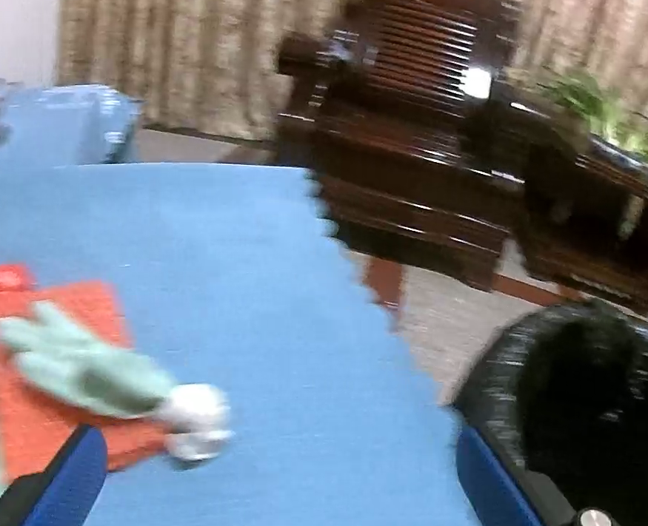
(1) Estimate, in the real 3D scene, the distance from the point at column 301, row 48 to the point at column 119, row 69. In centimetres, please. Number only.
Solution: 142
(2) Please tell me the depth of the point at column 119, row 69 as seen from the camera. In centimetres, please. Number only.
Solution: 213
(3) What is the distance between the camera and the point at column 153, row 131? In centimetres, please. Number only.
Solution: 222
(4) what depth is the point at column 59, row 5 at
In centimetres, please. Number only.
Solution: 195
